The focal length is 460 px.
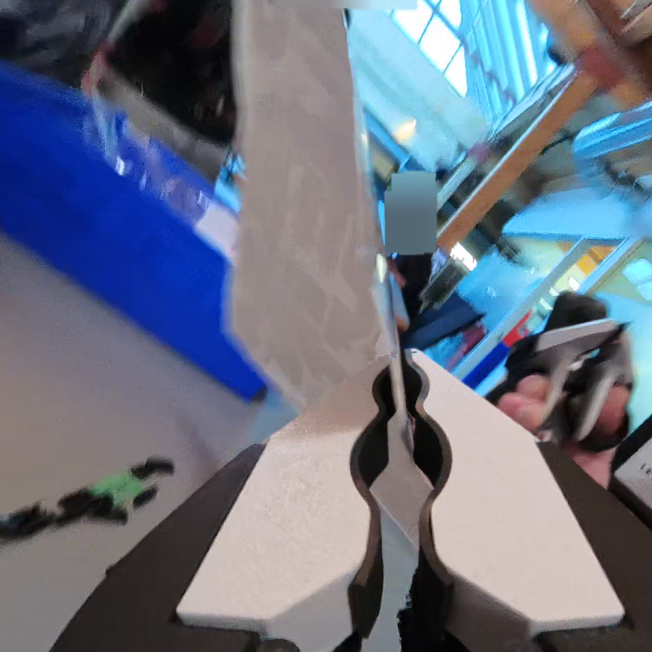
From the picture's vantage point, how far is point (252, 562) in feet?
0.224

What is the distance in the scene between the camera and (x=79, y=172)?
15.60 inches

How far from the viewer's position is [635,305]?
3.684 meters

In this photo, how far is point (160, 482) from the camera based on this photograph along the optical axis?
0.286m

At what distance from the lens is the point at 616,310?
3728mm

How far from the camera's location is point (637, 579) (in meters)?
0.056

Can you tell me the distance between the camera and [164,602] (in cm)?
6.4

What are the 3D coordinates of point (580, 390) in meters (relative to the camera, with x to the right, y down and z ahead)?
(0.170, 0.045, 0.281)

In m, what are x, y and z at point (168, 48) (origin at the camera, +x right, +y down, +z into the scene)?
(-0.145, -0.260, 0.548)

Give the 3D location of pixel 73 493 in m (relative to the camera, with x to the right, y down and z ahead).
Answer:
(-0.122, 0.087, 0.242)

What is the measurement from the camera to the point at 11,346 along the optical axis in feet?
1.040

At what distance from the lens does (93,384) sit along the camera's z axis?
33.1 cm
